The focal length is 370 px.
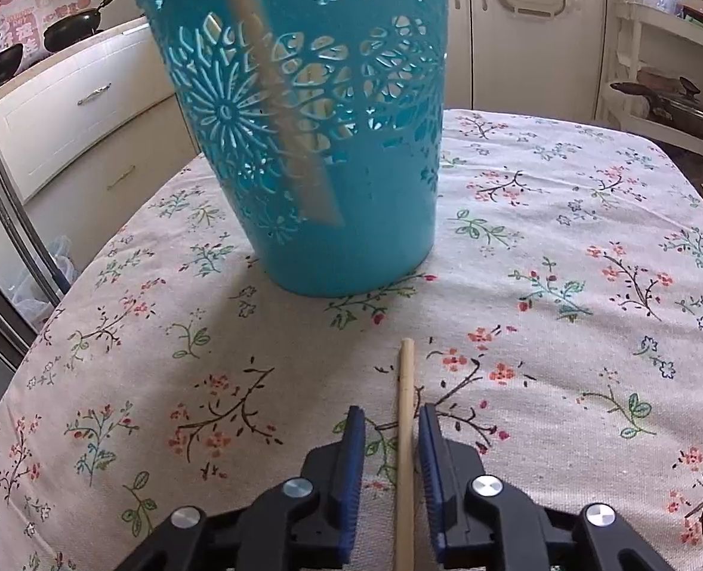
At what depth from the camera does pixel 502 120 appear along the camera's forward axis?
31.4 cm

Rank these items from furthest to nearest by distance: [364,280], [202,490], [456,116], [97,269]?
[456,116] > [97,269] > [364,280] > [202,490]

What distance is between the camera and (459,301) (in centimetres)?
16.0

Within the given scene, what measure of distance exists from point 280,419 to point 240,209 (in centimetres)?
9.0

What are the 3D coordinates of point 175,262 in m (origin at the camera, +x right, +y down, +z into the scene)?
(-0.118, -0.018, 0.225)

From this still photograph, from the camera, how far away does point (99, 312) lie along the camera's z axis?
0.679 feet

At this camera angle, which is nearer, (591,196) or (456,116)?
(591,196)

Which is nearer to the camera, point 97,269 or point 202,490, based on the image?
point 202,490

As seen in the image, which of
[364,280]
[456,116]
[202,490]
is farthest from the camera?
[456,116]

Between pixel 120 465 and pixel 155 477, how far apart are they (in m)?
0.023

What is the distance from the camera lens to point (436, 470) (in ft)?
0.259

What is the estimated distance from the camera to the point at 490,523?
0.060 meters

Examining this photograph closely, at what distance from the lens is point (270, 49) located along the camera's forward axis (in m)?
0.092

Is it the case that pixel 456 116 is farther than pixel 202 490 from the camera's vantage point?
Yes

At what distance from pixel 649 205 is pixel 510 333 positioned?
171 millimetres

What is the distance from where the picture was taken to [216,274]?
0.209 meters

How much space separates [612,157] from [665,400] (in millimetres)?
238

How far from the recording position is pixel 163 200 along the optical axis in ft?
0.990

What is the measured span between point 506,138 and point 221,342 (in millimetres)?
276

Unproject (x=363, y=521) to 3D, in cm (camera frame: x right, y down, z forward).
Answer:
(0.2, 7.4, 9.8)

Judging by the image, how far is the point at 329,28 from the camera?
0.090 meters

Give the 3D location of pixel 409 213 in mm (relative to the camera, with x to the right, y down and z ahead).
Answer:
(24, -32, 156)

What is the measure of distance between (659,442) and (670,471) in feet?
0.042
